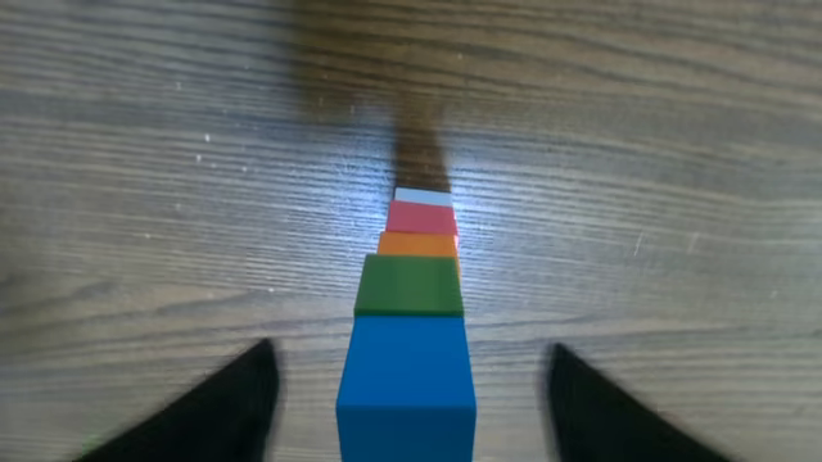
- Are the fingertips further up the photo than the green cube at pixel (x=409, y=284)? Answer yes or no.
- No
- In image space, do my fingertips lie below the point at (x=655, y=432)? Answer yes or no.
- No
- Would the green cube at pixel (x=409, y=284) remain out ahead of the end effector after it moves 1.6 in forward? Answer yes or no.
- No
